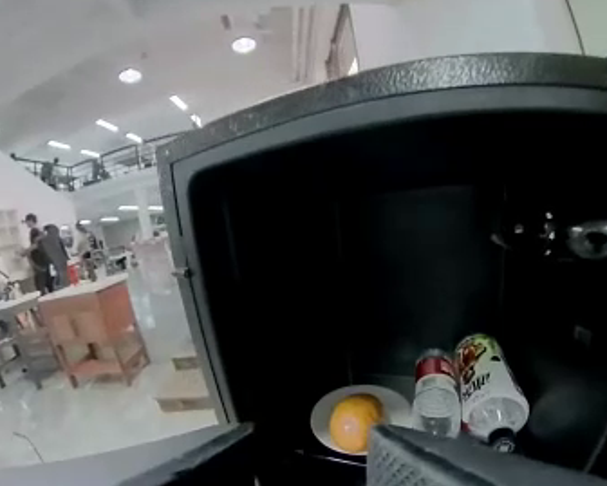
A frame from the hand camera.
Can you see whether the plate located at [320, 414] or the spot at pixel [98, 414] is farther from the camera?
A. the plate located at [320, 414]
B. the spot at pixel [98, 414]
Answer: B
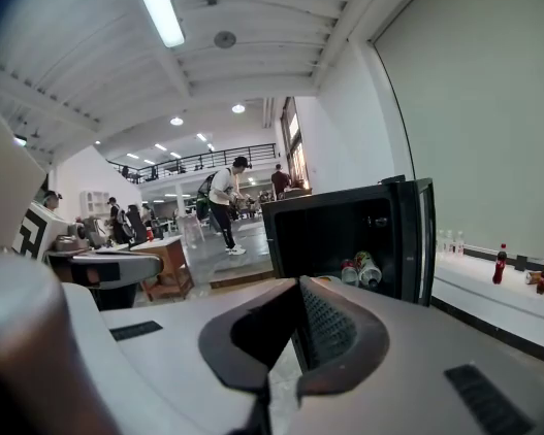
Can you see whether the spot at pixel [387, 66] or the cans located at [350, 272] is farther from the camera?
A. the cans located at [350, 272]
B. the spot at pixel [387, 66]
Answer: B
